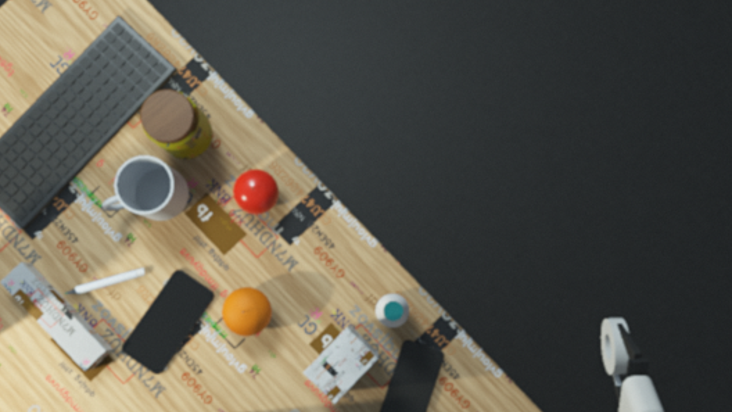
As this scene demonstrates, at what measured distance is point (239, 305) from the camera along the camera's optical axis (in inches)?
51.41

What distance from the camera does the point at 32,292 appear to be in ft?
4.41

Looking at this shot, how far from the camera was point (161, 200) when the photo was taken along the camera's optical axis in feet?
4.57

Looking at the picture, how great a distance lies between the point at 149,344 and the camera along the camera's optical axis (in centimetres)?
136.1

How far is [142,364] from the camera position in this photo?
53.46 inches

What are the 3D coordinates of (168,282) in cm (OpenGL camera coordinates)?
(-31.8, -12.4, -137.3)

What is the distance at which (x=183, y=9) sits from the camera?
7.331ft

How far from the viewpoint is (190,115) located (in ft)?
4.18

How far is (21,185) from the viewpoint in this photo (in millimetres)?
1384

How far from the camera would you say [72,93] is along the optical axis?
4.594 ft
